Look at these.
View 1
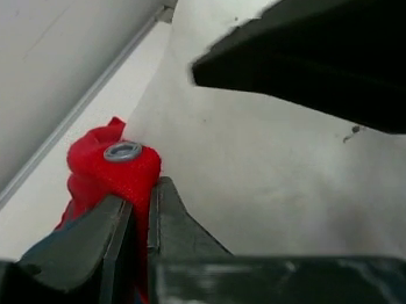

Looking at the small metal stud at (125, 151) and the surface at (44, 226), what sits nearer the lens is the small metal stud at (125, 151).
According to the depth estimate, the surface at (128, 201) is 12.3 cm from the camera.
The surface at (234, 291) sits 3.4 cm from the camera.
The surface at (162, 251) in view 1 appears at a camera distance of 8.6 cm.
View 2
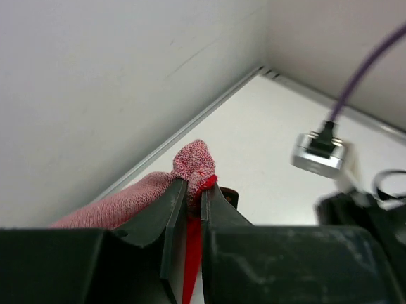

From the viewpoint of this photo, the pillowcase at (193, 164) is 14.1 cm away.
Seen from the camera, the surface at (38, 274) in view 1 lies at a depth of 6.9 cm.
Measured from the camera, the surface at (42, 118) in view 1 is 80.5 cm away.
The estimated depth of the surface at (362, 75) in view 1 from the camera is 14.7 cm.
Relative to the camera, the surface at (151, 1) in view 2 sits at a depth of 49.5 cm.
